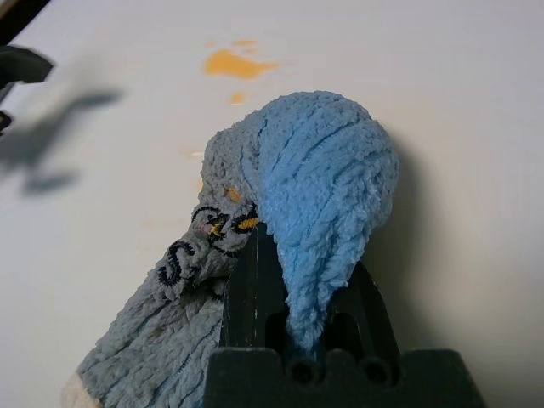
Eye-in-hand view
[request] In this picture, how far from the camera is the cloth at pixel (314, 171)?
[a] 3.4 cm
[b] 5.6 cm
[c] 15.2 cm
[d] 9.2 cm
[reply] [d]
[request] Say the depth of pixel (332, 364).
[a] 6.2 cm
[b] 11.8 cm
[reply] [a]
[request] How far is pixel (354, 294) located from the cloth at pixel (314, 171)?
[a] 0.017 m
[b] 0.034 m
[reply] [b]
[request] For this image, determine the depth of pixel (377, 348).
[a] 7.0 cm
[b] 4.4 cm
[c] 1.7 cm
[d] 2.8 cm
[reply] [a]
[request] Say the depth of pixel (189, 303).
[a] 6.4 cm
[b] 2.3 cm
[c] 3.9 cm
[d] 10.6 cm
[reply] [d]
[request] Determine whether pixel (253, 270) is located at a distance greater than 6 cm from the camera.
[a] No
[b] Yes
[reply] [b]
